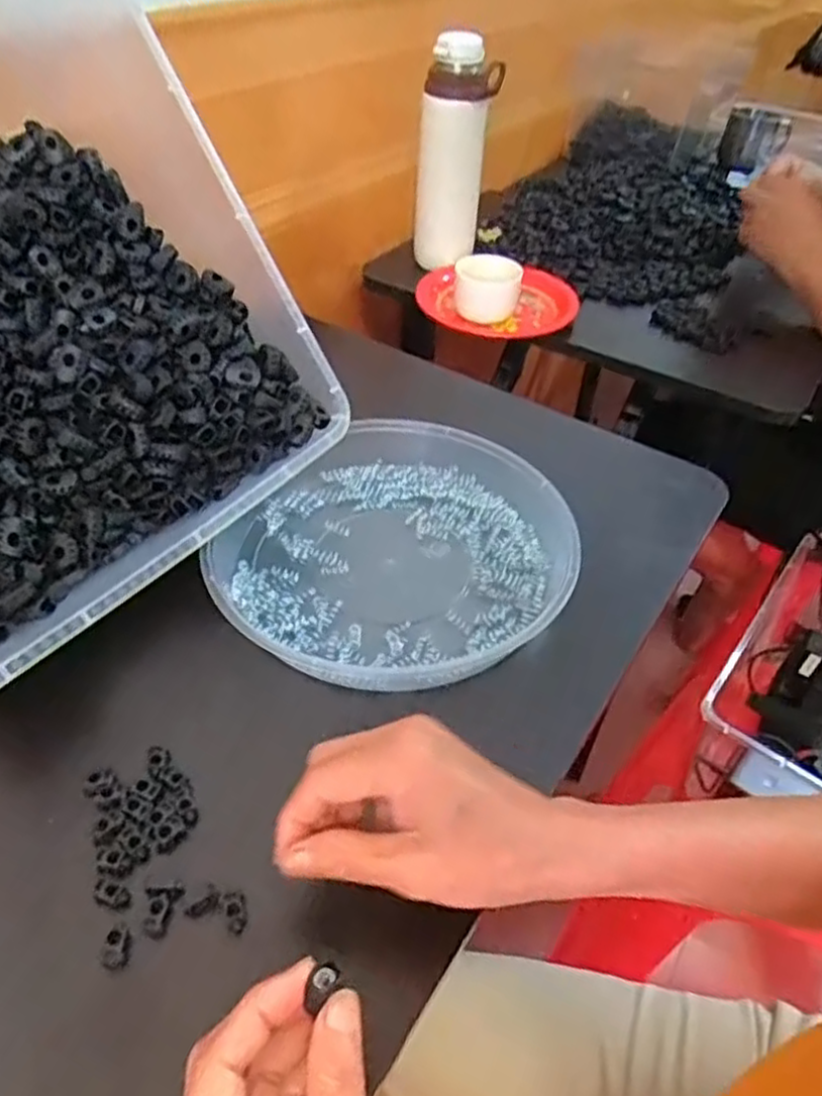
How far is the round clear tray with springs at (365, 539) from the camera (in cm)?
47.6
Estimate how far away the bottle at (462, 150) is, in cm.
76.2
